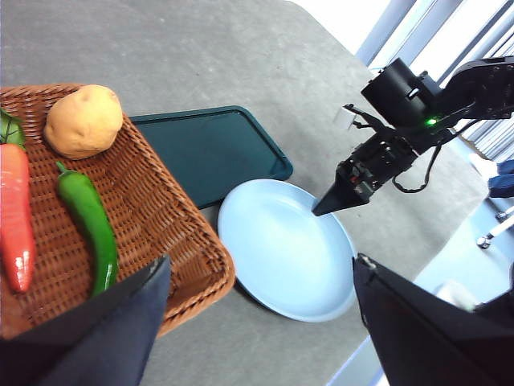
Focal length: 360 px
Is the basket at (x=173, y=233) positioned less than 18 inches from the arm's fingertips?
Yes.

Measure the sideways offset of the pepper at (x=91, y=221) from the jaws. Use a full sentence.
The left-right offset of the pepper at (x=91, y=221) with respect to the end effector is 6.3 inches to the left.

Would moving the gripper 17 inches in its pointing direction leave it still before the pepper at (x=91, y=221)?
No.

